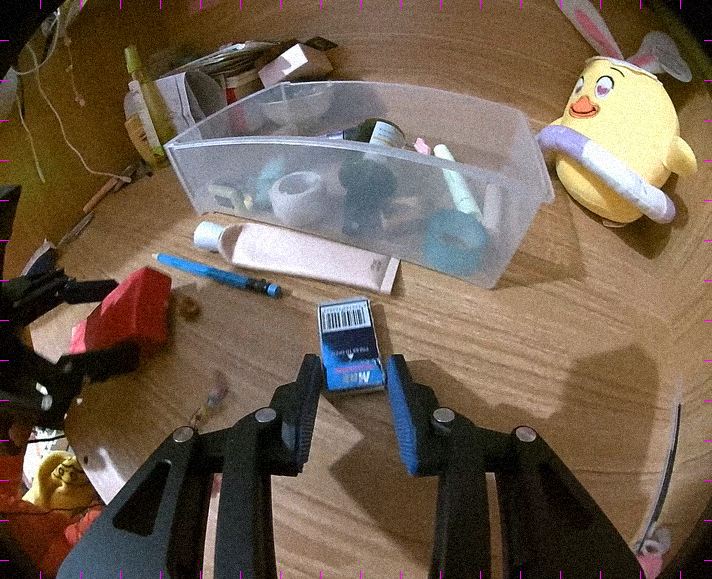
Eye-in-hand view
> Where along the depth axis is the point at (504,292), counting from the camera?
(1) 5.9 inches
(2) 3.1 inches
1
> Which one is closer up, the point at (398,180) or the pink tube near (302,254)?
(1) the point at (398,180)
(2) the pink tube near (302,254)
1
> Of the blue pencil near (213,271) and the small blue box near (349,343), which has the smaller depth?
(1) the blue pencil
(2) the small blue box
2
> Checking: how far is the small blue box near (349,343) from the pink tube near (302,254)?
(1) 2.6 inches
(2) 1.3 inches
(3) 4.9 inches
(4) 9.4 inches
1
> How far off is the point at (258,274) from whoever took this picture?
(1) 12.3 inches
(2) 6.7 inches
2
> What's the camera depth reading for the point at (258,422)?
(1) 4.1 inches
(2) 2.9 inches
2
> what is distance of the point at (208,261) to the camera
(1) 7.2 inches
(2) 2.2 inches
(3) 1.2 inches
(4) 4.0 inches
1
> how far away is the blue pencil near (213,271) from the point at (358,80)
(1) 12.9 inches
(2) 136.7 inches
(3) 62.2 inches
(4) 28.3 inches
1
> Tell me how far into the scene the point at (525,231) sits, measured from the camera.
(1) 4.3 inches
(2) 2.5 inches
1
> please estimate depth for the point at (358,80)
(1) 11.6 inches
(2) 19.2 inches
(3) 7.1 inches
1
